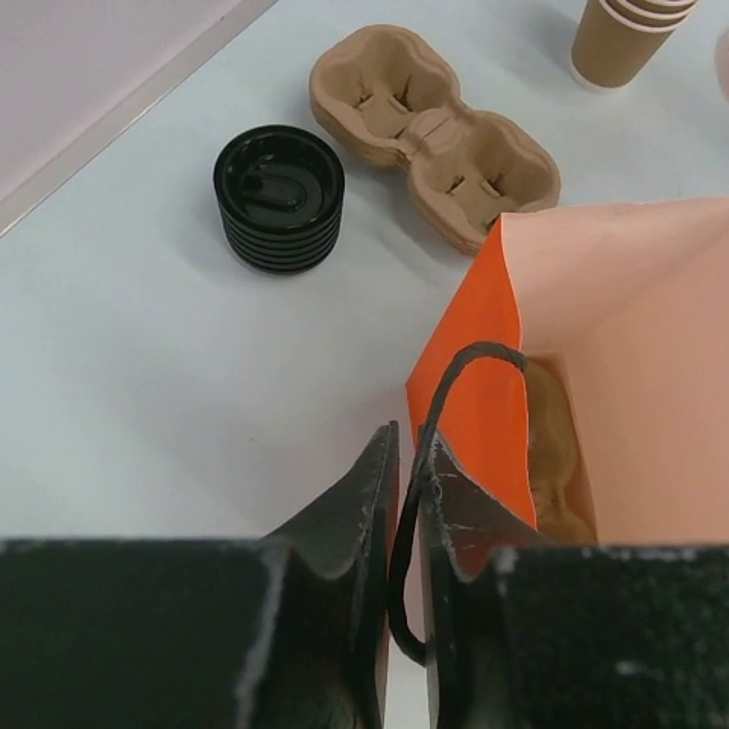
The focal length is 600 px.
(1) how wide the black lid at (x=280, y=181) is, in cm? No need to be exact.
Solution: 9
(2) What's the distance to the tan paper cup at (x=614, y=46) from the camera position, in cm? No need to be exact.
Solution: 50
